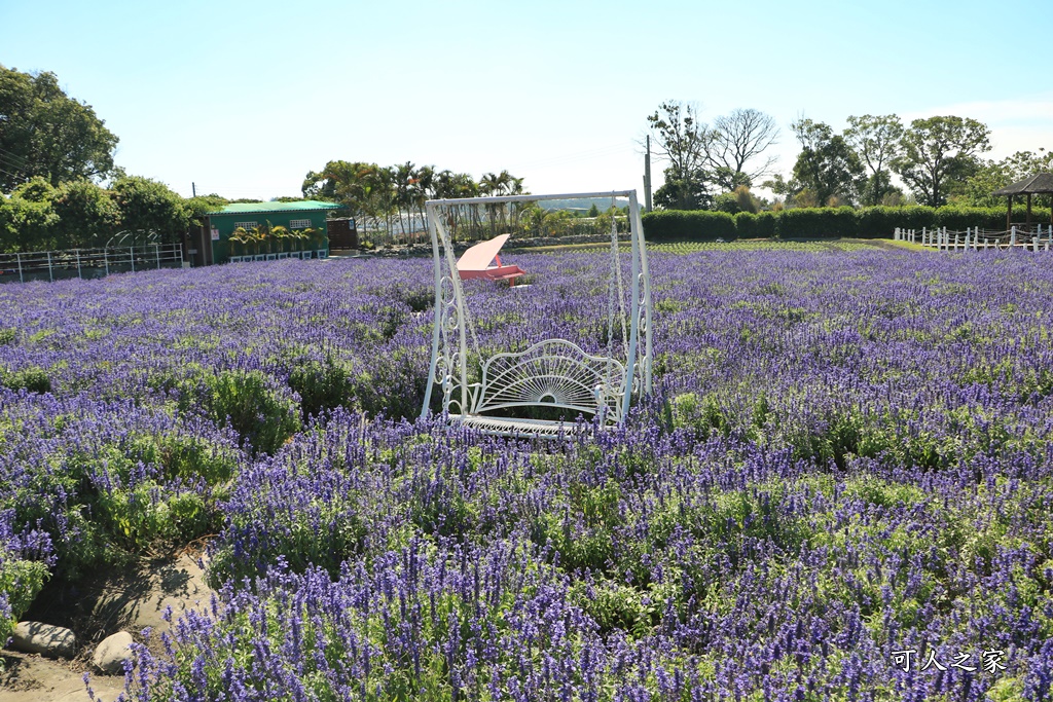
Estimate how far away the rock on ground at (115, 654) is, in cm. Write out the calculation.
Edges: (116, 632), (116, 673)
Real size ≈ 17.7 cm
Size in the image = 673 - 632 = 41 px
Focal length ≈ 740 px
Distance from the camera = focal length · real size / size in the image = 740 · 17.7 / 41 = 319.5 cm
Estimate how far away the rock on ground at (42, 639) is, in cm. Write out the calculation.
Edges: (13, 632), (75, 646)
Real size ≈ 29.1 cm
Size in the image = √((75 - 13)² + (646 - 632)²) = 64 px
Distance from the camera = focal length · real size / size in the image = 740 · 29.1 / 64 = 336.5 cm
